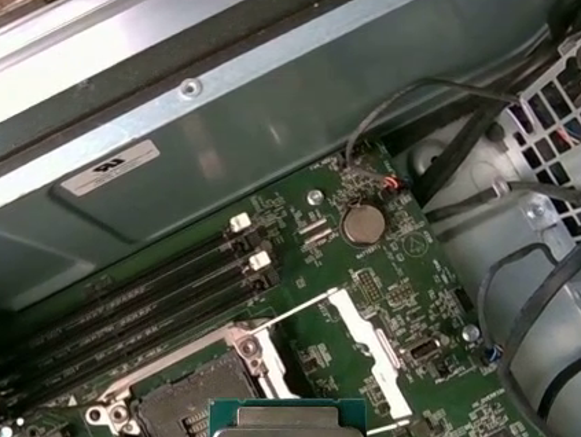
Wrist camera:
The camera's distance to the cover at <382, 360> comes out to 26.1 centimeters.
Measured from the camera, the spot at <247, 428> is 14.4 centimeters away.
Of the spot at <379, 111> and the spot at <418, 19>, the more distant from the viewpoint is the spot at <379, 111>.
Behind the spot at <44, 122>, at a greater camera distance, sits the spot at <467, 29>, by 8.6 centimeters.
